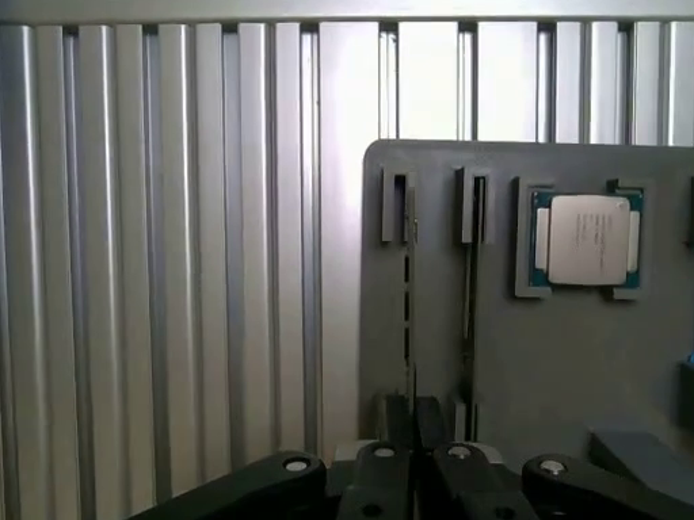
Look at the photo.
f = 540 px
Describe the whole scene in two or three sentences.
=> A grey plate with raised brackets lies on a ribbed, silvery metal surface, and a computer processor sits in one set of brackets. The black fingers of a gripper reach in from the bottom edge of the view.
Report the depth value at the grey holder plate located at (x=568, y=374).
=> 0.262 m.
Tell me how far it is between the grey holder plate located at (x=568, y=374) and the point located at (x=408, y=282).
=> Close to 0.092 m.
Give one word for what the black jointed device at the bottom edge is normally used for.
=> Gripping
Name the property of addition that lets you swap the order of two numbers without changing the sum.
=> The commutative property
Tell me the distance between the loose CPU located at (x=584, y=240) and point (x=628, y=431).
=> It's about 0.102 m.
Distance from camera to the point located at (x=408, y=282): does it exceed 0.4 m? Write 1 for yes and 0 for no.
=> 0
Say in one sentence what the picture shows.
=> The picture shows a gripper's view of a computer chip held on a grey plate over a grooved metal surface.
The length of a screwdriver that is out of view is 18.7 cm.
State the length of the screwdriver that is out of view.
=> The screwdriver is 18.7 cm long.
